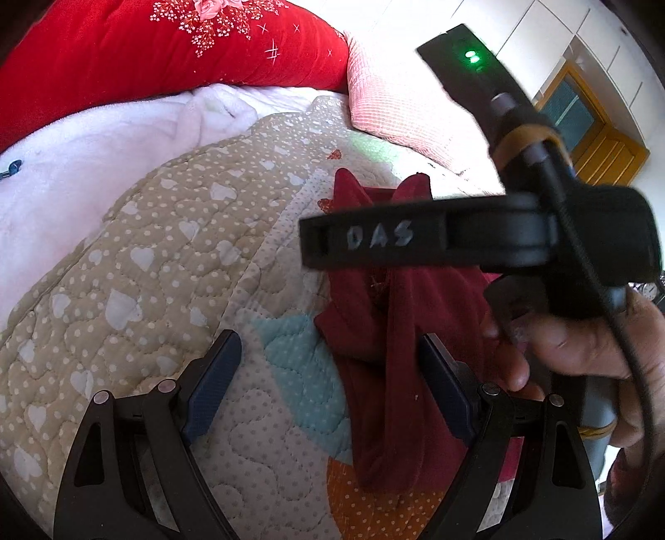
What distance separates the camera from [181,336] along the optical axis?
91 mm

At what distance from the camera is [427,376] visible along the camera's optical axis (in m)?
0.094

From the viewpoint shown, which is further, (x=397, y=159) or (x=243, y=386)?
(x=397, y=159)

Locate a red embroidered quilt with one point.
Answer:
[146, 54]

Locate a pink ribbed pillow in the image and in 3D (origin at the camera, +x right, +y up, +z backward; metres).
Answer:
(395, 104), at (0.099, 0.250, -0.314)

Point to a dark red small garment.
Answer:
[387, 374]

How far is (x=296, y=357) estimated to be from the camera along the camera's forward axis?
11.1 centimetres

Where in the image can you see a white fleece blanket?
(104,146)

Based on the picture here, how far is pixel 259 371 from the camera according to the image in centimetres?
10.0

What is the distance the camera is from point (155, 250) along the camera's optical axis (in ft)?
0.339

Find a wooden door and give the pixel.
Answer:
(590,125)

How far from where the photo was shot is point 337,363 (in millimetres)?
116

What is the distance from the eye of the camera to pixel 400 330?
106 mm

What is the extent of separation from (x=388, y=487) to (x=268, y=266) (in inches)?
4.73

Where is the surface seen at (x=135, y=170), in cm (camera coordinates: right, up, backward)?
(-13.9, 7.3, -13.5)

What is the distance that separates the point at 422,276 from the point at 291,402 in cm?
9.4

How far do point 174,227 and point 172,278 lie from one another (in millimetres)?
31

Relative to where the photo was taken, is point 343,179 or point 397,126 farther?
point 397,126

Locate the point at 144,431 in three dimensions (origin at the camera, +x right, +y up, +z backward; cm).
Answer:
(-5.8, -5.1, -5.3)

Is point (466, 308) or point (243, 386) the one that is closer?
point (243, 386)

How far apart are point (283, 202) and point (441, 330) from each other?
129 mm

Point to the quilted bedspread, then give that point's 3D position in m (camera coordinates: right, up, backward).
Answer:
[166,258], at (-0.078, 0.007, -0.105)

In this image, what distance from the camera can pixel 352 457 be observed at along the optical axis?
88 mm
